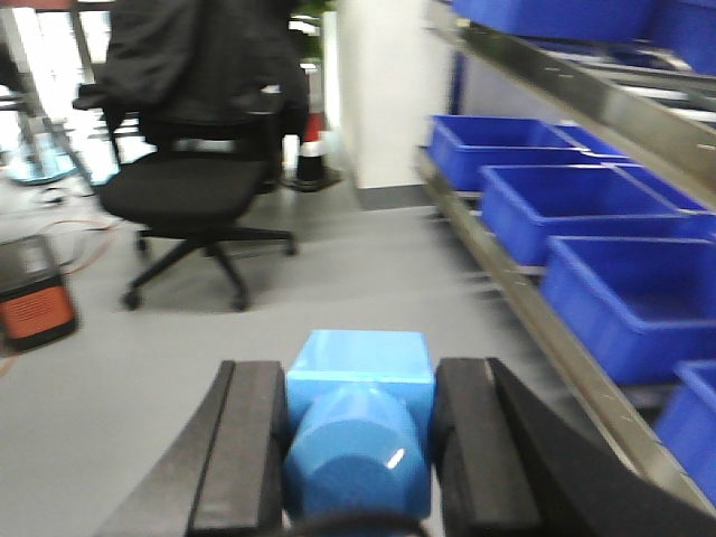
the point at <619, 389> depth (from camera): 112 centimeters.
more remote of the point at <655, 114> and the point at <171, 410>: The point at <171, 410>.
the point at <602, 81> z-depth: 107 centimeters.
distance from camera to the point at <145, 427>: 147 centimeters.
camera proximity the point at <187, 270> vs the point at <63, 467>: The point at <63, 467>.
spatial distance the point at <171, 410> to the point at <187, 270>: 67 centimeters.
